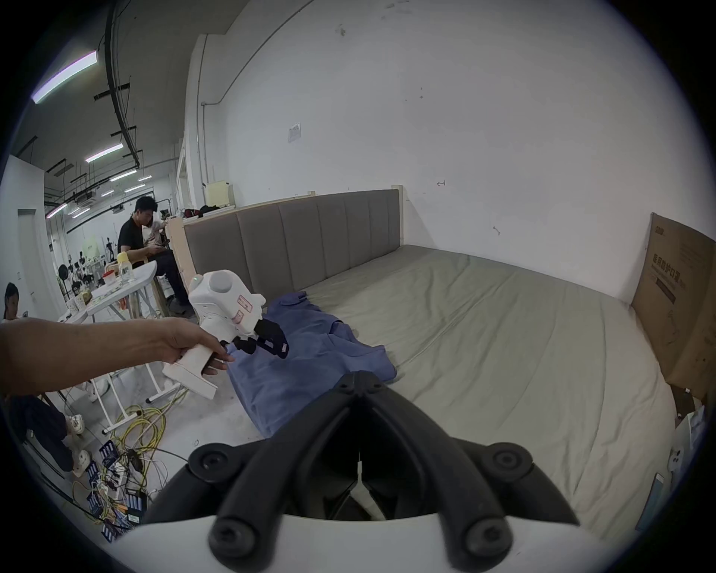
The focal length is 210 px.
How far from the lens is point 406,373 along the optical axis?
0.42 metres

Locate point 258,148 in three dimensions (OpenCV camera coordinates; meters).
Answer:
(-1.239, -1.733, 2.095)

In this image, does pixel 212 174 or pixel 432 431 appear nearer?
pixel 432 431

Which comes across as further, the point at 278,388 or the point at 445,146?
the point at 445,146

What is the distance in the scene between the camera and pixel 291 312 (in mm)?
640

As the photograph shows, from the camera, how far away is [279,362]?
1.488 ft

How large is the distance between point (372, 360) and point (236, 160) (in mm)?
3706

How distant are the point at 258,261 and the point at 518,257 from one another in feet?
3.95

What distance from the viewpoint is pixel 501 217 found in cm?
89.1

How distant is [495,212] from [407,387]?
3.249 feet

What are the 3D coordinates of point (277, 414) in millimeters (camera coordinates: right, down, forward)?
(-150, 238, 329)

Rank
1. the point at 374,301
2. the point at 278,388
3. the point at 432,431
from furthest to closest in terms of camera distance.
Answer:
the point at 374,301, the point at 278,388, the point at 432,431

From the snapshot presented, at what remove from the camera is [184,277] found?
0.49 metres

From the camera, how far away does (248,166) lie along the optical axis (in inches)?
95.25

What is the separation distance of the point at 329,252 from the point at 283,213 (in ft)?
0.88

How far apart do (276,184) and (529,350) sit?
8.326 feet

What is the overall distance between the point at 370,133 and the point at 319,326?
4.251 feet

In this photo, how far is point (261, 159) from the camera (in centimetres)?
213.6

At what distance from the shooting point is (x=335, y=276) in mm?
920

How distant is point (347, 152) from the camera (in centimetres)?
135.2

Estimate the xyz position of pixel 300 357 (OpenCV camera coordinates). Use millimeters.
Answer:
(-137, 169, 474)

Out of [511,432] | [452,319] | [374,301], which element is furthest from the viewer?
[374,301]

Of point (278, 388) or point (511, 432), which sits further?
point (278, 388)
